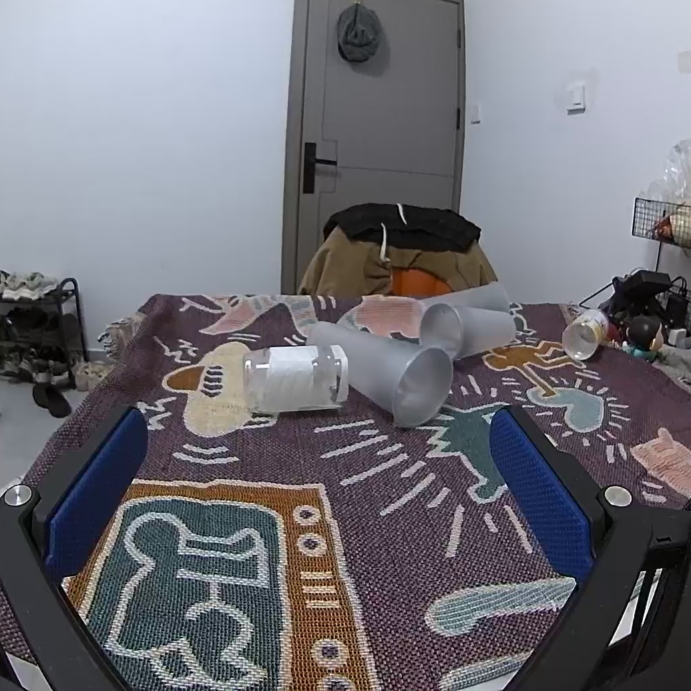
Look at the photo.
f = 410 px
Sliding the camera sideways to centre the frosted plastic cup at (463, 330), which way should it move, left or right?
[a] left [b] right
Answer:
b
The frosted plastic cup would linger in the frame longest under a pan in which direction, left or right?
[a] left [b] right
Answer:
b
